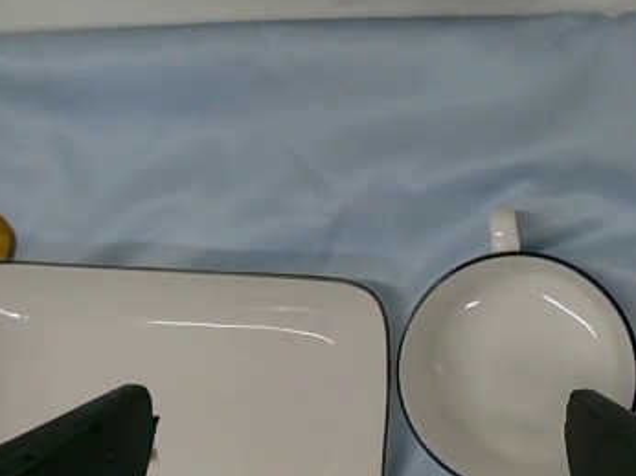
> What is the distance between the camera and the white plate seen at <175, 418>? Tell me briefly.
I'd say 390mm.
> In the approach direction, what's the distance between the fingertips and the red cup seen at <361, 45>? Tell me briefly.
There isn't a red cup in this view.
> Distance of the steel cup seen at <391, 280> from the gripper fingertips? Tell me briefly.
No steel cup in view, so I can't say.
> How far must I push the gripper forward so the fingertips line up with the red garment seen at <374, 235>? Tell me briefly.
There isn't a red garment in this view.
> my fingertips and the white cup seen at <519, 368>, less than 100mm apart?
no
